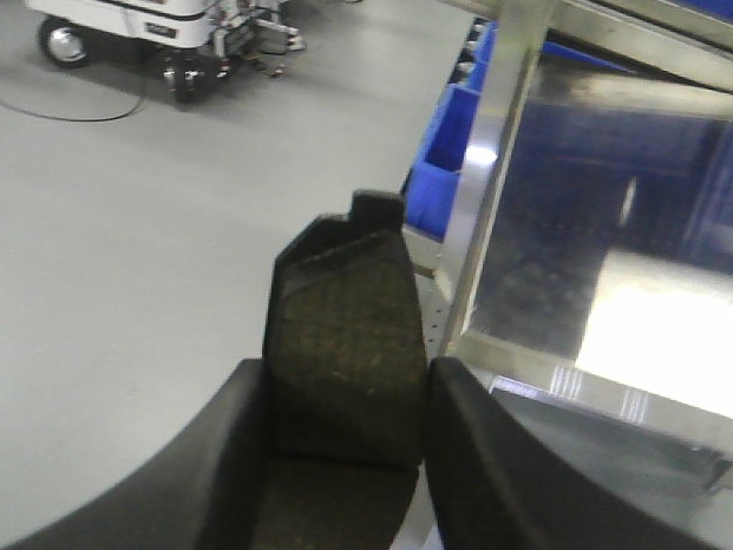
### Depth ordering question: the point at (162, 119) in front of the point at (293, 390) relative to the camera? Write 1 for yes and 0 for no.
0

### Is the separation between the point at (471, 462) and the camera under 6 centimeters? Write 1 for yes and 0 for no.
0

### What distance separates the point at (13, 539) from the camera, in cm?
Maybe 102.6 centimeters.

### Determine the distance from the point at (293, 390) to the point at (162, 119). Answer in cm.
The distance is about 206.3 centimeters.

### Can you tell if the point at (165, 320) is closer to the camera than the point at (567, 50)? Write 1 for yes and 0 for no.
0

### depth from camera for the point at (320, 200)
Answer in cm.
It's 175.4 centimeters away.

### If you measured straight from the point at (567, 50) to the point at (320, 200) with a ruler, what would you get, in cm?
Approximately 103.7 centimeters.

